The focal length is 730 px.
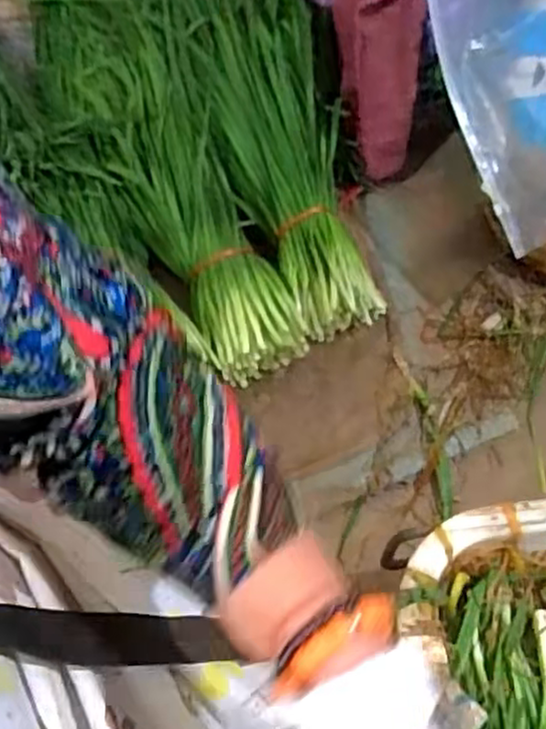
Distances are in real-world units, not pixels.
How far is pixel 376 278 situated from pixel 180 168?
30.1cm

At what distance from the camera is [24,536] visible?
367mm

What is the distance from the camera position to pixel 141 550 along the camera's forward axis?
28.7 cm

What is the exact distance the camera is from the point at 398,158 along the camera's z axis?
1.080 meters

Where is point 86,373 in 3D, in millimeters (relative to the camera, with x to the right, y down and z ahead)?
(-58, 7, 252)

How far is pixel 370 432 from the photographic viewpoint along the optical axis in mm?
897

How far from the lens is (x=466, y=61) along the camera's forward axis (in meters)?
0.935

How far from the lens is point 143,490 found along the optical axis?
272mm

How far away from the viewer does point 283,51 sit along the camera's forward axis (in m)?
1.099

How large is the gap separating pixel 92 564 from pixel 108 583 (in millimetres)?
14

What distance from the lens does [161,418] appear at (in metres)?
0.275

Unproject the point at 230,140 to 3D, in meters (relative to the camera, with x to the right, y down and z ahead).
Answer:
(-0.045, -0.279, 1.081)

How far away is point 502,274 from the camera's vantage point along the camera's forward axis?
1.026 metres

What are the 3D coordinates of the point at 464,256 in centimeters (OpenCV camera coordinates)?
(28.1, -14.3, 107.5)
